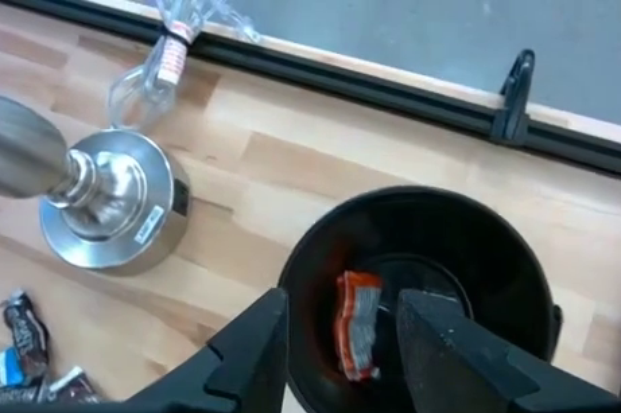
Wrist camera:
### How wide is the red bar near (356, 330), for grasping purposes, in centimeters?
Approximately 3.2 cm.

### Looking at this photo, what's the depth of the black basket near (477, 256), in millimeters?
It's 295 mm away.

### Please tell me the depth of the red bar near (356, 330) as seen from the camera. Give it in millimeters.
Close to 332 mm.

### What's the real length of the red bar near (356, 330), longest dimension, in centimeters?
I make the red bar near (356, 330) about 8.2 cm.

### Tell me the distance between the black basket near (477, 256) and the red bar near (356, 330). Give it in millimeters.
About 104 mm apart.

